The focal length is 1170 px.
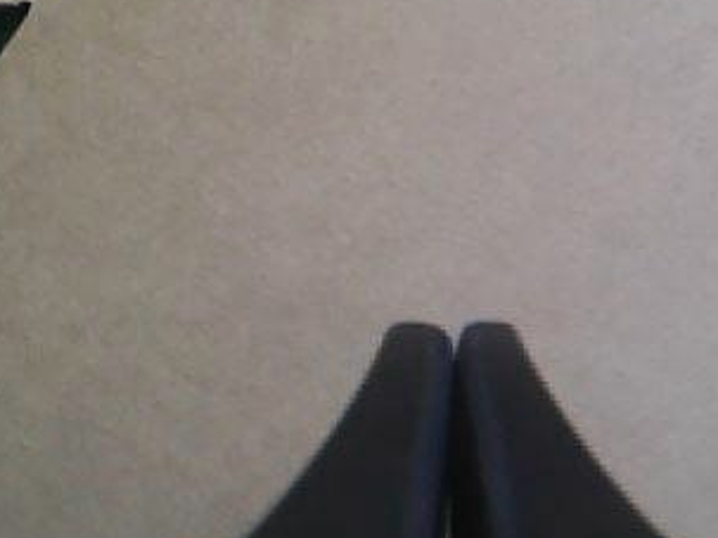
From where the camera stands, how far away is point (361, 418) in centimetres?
10.0

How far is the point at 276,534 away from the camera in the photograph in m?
0.084

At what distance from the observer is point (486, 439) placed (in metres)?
0.096

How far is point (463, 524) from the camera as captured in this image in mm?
102

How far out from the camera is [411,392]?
0.103m
